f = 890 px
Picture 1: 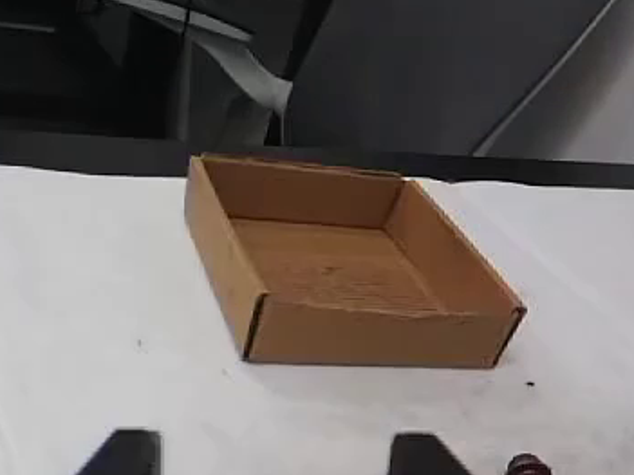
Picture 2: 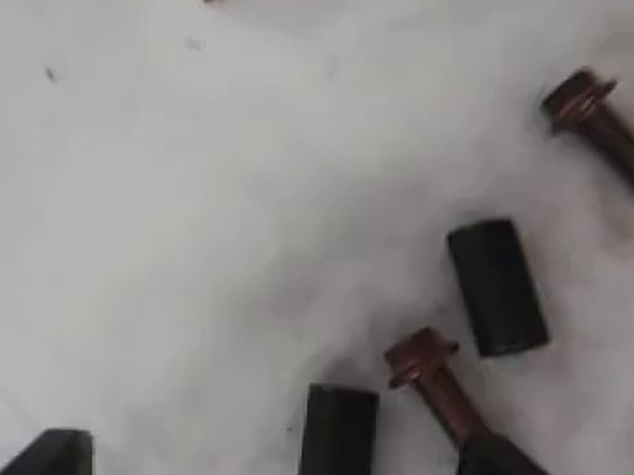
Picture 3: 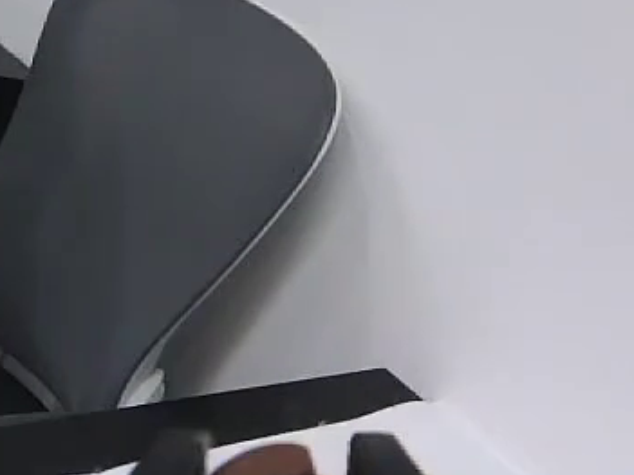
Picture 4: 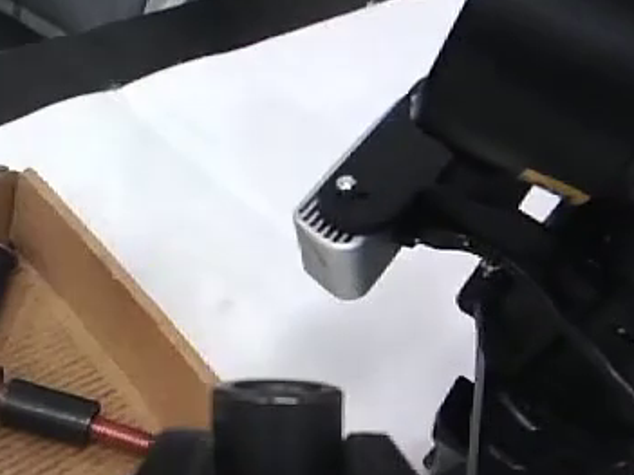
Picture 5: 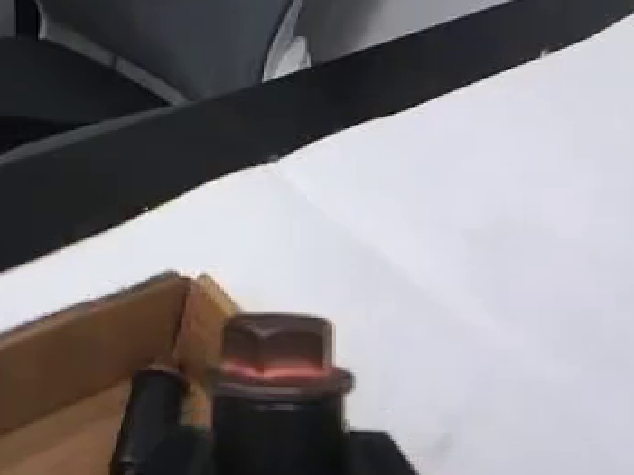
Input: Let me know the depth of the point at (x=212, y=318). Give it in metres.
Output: 0.30
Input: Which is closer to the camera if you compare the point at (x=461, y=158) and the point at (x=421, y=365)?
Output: point at (x=421, y=365)
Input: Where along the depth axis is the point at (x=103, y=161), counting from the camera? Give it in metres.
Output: 0.41
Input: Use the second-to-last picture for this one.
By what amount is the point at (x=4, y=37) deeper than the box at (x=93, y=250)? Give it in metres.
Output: 0.69
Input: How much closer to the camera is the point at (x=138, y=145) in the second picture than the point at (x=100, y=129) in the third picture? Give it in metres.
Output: 0.78
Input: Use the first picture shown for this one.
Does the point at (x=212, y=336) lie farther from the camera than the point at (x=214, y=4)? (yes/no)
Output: no
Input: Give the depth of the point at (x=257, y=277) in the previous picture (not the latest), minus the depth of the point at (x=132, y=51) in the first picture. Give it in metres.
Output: -2.01
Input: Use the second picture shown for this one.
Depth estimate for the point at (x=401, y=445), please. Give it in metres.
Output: 0.23
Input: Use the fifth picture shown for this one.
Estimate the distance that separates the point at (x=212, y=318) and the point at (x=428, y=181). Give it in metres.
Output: 0.18
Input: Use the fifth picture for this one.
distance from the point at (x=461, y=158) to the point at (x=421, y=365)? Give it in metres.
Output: 0.15
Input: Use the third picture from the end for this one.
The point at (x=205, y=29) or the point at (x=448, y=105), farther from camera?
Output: point at (x=205, y=29)
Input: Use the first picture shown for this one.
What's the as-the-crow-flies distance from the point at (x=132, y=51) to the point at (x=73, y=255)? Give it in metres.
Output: 2.06
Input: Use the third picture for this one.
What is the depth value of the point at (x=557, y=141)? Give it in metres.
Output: 0.79
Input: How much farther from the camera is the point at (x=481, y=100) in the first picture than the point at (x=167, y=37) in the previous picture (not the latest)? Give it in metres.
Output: 0.49
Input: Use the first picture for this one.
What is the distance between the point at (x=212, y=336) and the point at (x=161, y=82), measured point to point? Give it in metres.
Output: 1.90
